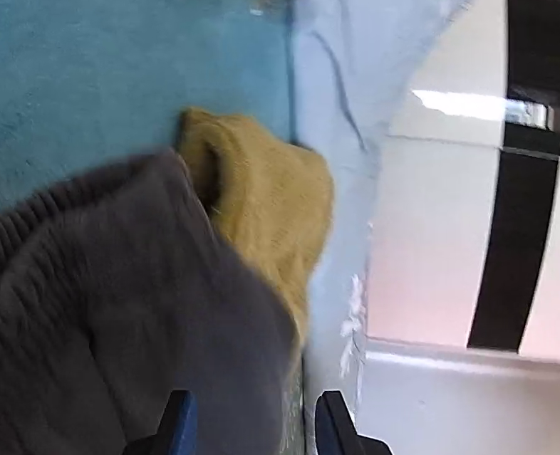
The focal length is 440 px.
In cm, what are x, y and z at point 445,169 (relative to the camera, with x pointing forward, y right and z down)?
(165.0, 65.2, -24.4)

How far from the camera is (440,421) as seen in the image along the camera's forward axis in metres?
2.63

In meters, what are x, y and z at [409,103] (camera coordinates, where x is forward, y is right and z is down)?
(1.596, 0.494, -0.483)

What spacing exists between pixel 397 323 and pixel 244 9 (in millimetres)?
1806

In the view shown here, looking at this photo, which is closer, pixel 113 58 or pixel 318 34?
pixel 113 58

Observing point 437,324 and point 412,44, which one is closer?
point 412,44

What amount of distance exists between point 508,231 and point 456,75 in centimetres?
66.3

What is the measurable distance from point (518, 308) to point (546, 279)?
190mm

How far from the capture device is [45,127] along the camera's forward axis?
170mm

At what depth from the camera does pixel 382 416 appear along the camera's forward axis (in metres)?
2.75

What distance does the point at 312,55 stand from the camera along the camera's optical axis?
557 millimetres

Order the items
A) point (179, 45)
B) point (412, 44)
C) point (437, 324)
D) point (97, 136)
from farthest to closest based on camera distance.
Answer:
point (437, 324)
point (412, 44)
point (179, 45)
point (97, 136)

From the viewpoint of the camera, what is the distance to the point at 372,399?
9.539ft

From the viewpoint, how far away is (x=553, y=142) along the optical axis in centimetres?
147.3

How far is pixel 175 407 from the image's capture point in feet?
0.34

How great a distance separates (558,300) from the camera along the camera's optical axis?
1.68 meters

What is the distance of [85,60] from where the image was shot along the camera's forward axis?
0.19 metres

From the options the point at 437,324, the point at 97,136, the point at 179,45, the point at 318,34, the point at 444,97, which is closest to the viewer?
the point at 97,136

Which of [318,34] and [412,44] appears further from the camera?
[412,44]

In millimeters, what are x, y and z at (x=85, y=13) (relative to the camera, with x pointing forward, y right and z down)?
(184, -92, -109)

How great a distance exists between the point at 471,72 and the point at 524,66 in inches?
8.54

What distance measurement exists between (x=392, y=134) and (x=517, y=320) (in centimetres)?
101.1

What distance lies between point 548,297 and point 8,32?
2064mm
